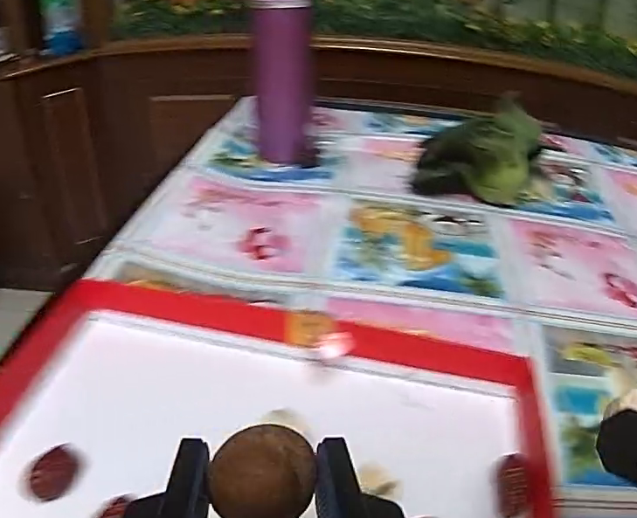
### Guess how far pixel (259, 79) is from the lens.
489 mm

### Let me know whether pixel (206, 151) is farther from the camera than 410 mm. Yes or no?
yes

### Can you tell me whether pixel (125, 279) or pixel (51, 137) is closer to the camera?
pixel (125, 279)

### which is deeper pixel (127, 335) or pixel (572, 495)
pixel (127, 335)

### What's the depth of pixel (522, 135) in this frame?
451 mm

